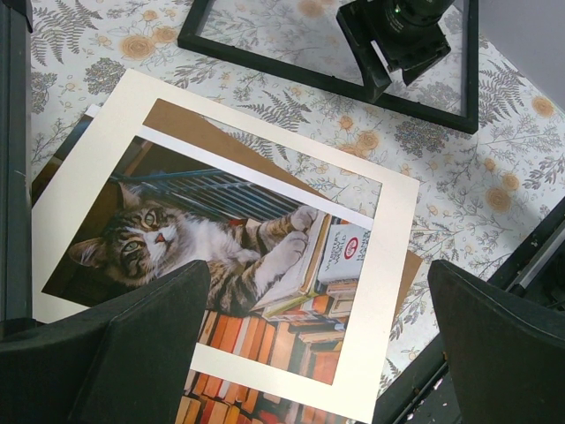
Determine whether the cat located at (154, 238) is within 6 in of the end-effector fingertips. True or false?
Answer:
false
